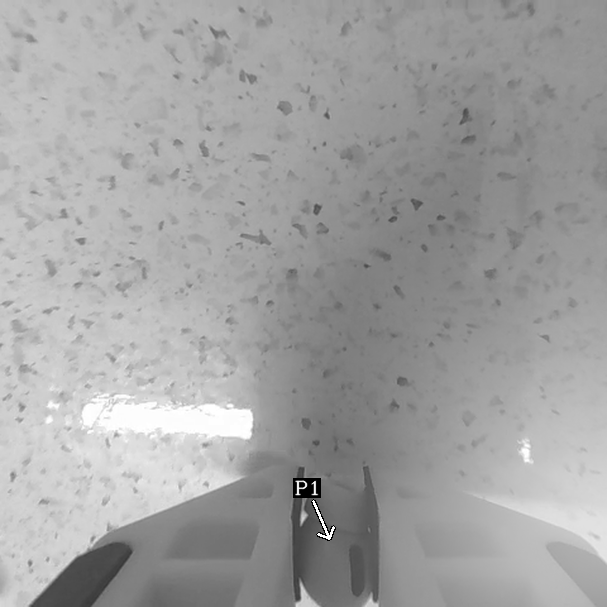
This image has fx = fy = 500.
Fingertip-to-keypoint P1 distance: 10 millimetres.
